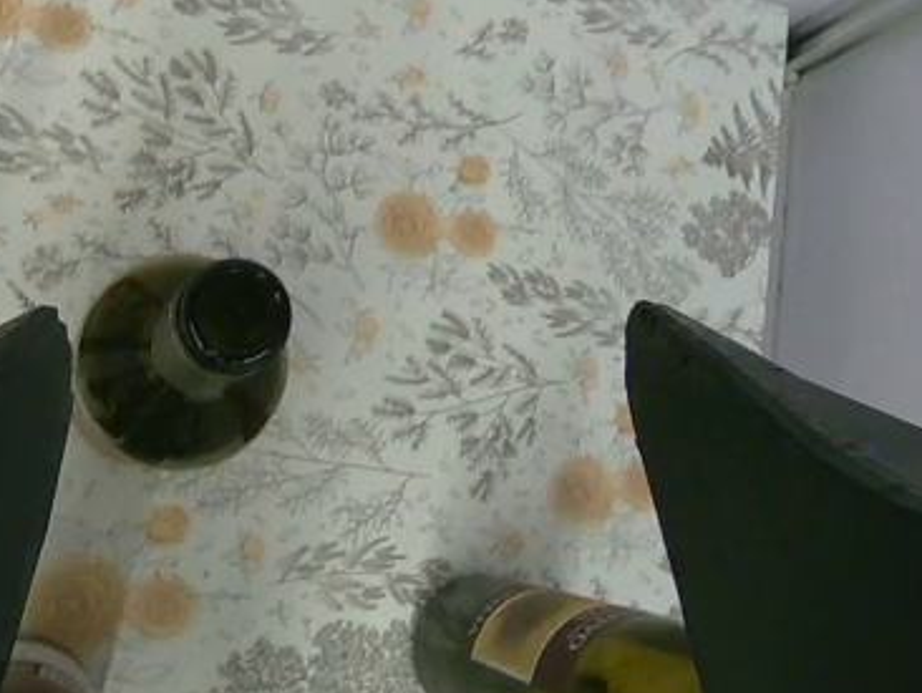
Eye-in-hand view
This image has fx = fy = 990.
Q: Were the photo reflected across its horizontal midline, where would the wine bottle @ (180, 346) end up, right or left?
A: left
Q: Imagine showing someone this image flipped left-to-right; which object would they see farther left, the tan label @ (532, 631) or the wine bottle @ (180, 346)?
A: the tan label
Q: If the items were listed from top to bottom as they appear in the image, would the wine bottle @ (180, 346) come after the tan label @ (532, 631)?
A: no
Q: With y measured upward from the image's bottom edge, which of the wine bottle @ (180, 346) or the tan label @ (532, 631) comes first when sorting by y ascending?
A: the tan label
